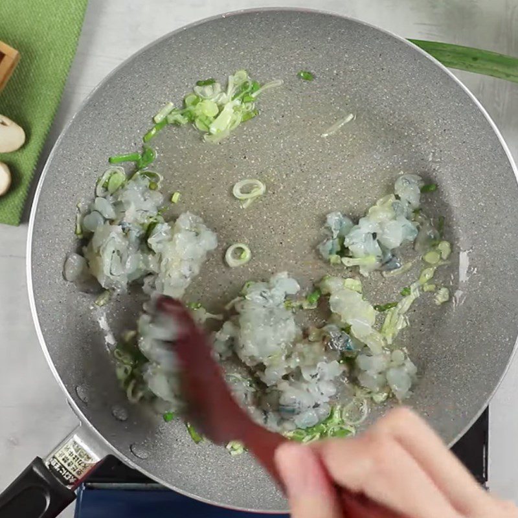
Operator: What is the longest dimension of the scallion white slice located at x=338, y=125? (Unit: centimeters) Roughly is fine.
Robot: 3
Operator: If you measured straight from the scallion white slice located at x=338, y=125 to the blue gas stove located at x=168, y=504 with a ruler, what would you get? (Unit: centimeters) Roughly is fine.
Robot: 27
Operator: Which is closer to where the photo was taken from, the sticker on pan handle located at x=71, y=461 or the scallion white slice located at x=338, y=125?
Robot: sticker on pan handle
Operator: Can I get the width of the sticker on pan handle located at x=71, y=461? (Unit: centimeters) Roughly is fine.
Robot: 2
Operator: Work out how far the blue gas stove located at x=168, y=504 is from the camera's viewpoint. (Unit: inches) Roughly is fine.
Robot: 22
